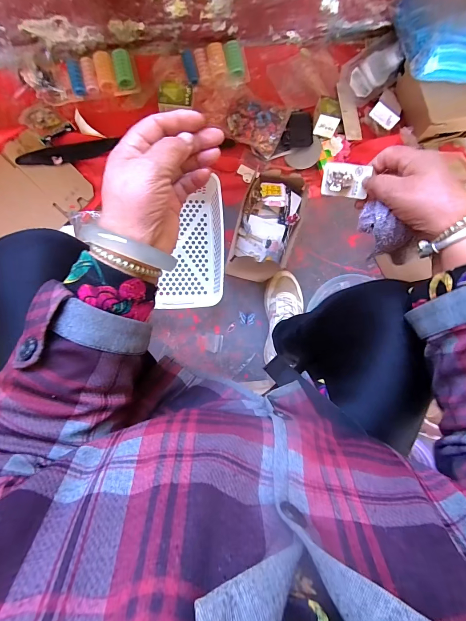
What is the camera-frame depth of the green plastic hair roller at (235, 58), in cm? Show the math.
Edge pixels: (231, 40), (239, 77)
Actual size across the view ≈ 9.1 cm
Apparent size = √((239 - 231)² + (77 - 40)²) = 38 px
Focal length ≈ 310 px
Depth = focal length · actual size / apparent size = 310 · 9.1 / 38 = 74.2 cm
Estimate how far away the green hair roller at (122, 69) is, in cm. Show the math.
Edge pixels: (119, 48), (128, 91)
Actual size across the view ≈ 10.3 cm
Apparent size = √((128 - 119)² + (91 - 48)²) = 44 px
Depth = focal length · actual size / apparent size = 310 · 10.3 / 44 = 72.6 cm
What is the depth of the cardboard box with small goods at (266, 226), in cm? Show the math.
Edge pixels: (282, 173), (252, 282)
Actual size across the view ≈ 25.4 cm
Apparent size = √((282 - 252)² + (282 - 173)²) = 113 px
Depth = focal length · actual size / apparent size = 310 · 25.4 / 113 = 69.7 cm
